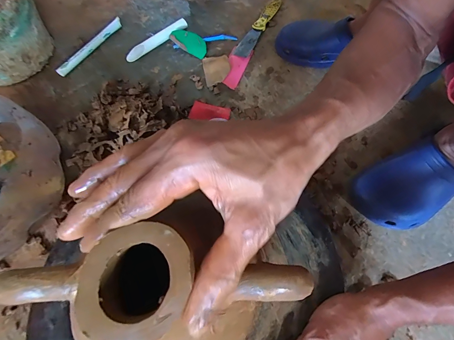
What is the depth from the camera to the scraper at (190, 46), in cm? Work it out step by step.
Edge pixels: (171, 32), (206, 53)
Physical span parallel to the image plane ≈ 8.9 cm
Span in pixels = √((206 − 171)² + (53 − 32)²) = 41 px
Focal length ≈ 270 px
Depth = focal length × physical span ÷ span in pixels = 270 × 8.9 ÷ 41 = 58.6 cm
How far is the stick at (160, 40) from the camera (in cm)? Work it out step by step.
Edge pixels: (125, 59), (185, 21)
Physical span parallel to the image plane ≈ 15.6 cm
Span in pixels = √((185 − 125)² + (59 − 21)²) = 71 px
Depth = focal length × physical span ÷ span in pixels = 270 × 15.6 ÷ 71 = 59.3 cm
